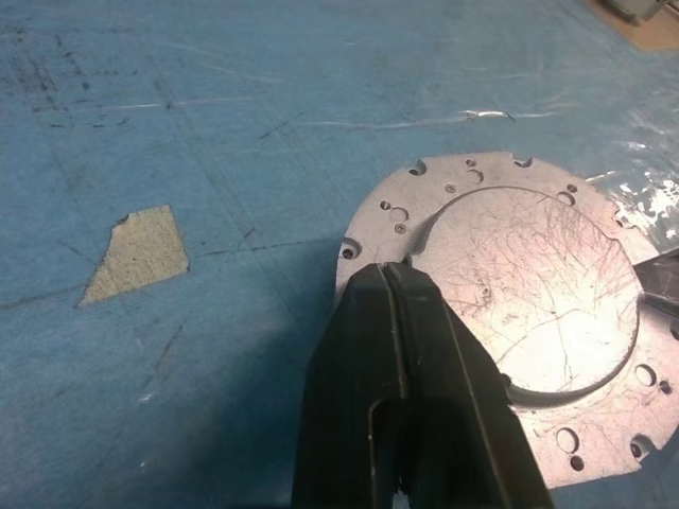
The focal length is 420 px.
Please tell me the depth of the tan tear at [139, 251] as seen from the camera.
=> 0.121 metres.
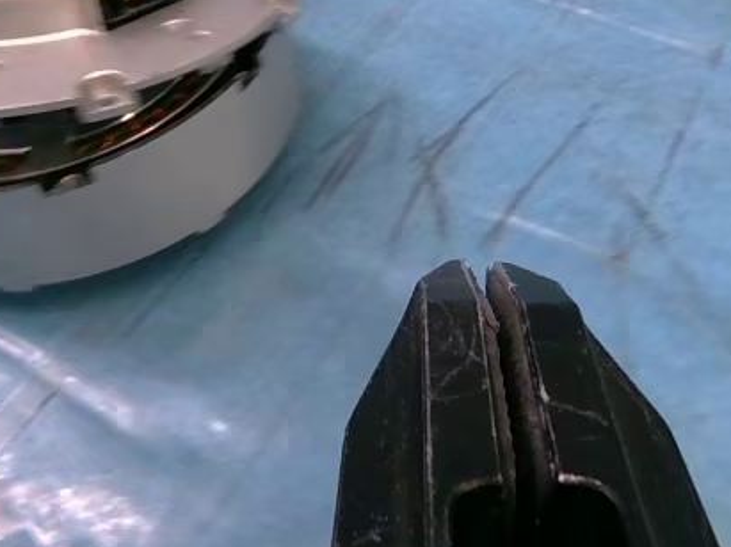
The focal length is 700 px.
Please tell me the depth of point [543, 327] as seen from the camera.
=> 0.075 metres.
